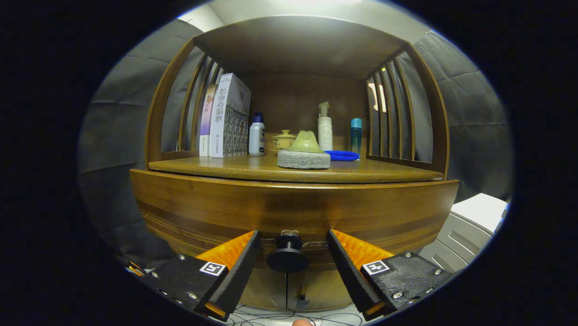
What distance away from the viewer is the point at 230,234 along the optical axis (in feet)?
0.491

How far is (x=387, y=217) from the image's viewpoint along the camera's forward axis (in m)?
0.141

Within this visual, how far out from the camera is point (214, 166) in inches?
7.22

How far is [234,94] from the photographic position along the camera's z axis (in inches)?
13.39

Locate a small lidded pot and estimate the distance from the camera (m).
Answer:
(283, 140), 0.396 m

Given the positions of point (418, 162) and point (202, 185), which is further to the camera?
point (418, 162)

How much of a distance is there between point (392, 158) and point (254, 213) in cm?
36.8

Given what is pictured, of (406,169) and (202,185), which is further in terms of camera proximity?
(406,169)

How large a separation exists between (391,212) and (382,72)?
472mm

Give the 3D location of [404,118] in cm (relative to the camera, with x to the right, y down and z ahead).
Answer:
(28.3, -12.9, 27.3)

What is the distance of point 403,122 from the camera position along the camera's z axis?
0.280m

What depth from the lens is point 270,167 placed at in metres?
0.196

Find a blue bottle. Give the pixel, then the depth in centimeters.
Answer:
[356,135], 41.0 centimeters

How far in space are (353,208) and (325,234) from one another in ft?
0.152

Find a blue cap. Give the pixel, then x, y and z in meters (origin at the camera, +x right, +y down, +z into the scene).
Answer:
[258, 118], at (-0.085, -0.141, 0.392)

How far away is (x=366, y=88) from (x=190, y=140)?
2.066ft

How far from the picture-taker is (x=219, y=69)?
1.215 ft

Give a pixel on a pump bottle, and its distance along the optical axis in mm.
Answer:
(324,129), 426 mm

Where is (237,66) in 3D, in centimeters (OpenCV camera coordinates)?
(-19.0, -40.2, 41.2)

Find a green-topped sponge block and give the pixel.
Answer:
(304, 154)

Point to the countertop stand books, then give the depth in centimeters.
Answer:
(227, 117), 32.5 centimeters

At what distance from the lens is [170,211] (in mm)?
152

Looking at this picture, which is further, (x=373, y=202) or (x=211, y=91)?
(x=211, y=91)
